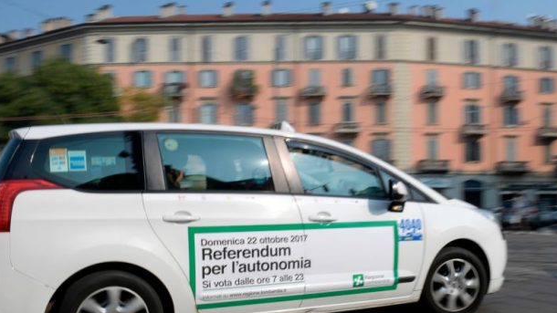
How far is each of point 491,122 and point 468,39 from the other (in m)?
7.04

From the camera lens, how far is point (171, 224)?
15.1 feet

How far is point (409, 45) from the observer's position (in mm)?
52957

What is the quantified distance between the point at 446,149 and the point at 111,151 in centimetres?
5110

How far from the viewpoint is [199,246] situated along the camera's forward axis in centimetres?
466

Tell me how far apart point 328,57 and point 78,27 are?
819 inches

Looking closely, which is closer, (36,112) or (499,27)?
(36,112)

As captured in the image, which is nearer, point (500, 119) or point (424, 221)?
point (424, 221)

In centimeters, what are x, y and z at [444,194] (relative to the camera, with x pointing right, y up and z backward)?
(146, -34, -589)

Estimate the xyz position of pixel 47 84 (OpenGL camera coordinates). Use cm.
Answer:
(-1506, 471, -4330)

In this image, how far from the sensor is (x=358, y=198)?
209 inches

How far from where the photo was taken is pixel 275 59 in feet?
174

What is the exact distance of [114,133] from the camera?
15.5ft

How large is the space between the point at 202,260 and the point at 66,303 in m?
0.95

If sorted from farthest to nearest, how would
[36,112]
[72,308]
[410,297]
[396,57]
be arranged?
[396,57]
[36,112]
[410,297]
[72,308]

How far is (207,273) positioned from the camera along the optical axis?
4.68 metres

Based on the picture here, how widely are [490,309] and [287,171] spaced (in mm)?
2514

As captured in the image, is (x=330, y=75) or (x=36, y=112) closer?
(x=36, y=112)

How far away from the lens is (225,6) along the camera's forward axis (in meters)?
54.9

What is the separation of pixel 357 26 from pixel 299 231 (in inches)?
1949

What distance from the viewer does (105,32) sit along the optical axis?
53932 millimetres

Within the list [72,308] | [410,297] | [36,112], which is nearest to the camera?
[72,308]

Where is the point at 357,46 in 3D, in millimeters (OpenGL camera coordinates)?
(6296, 8810, -53108)
